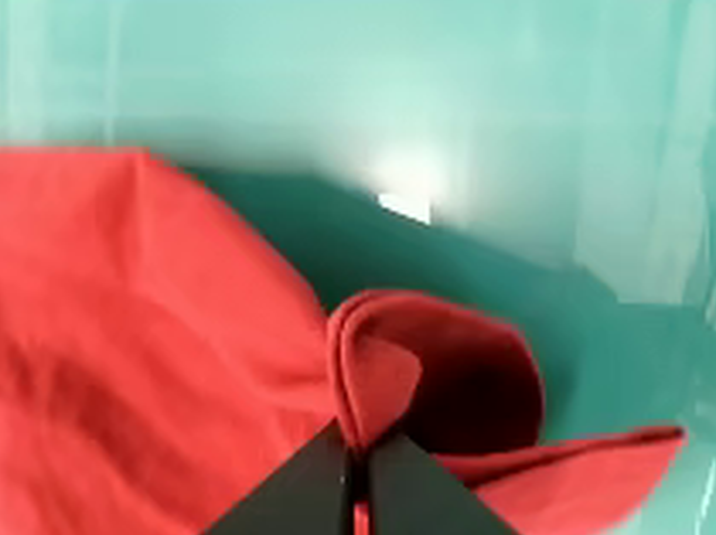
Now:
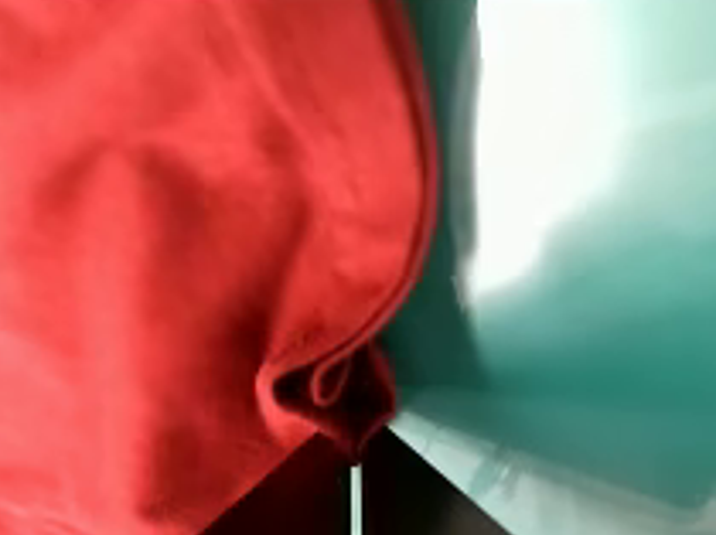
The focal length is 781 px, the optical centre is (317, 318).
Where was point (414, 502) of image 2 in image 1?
on the gripper
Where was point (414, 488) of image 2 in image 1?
on the gripper
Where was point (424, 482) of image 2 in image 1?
on the gripper
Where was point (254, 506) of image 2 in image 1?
on the gripper
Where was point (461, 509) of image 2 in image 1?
on the gripper
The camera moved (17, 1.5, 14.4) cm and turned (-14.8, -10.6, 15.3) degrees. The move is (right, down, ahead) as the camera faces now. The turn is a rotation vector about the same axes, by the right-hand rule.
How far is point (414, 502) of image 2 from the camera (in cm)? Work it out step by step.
Same point in image 1: it moves with the camera, so can't triangulate
Estimated depth ≈ 12.0 cm
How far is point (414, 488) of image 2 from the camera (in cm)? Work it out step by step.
Same point in image 1: it moves with the camera, so can't triangulate
Estimated depth ≈ 12.5 cm
